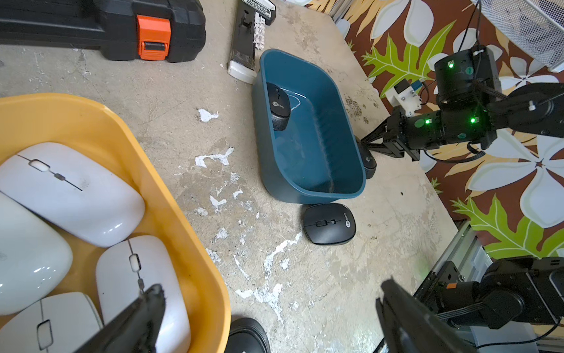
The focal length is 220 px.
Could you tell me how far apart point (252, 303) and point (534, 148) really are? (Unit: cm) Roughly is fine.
About 68 centimeters

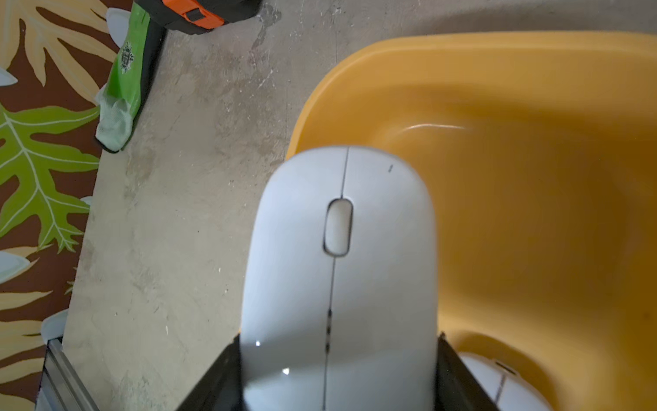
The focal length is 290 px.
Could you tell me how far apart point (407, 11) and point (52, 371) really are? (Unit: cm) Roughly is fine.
About 69 centimeters

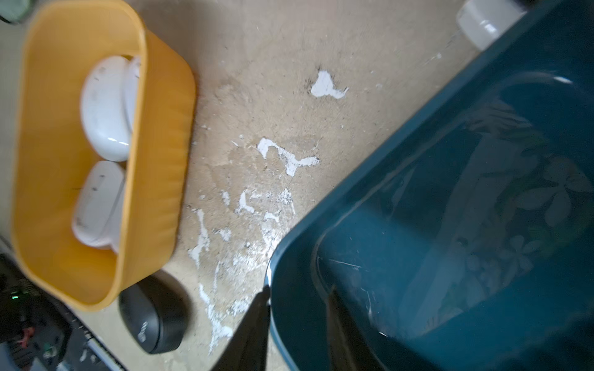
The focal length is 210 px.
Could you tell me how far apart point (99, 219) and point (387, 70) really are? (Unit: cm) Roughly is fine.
About 31 centimeters

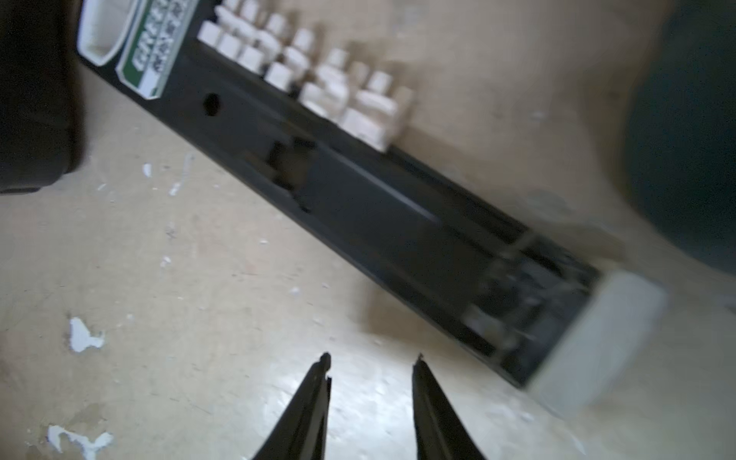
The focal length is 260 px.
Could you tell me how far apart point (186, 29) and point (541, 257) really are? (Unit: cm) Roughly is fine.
About 17 centimeters

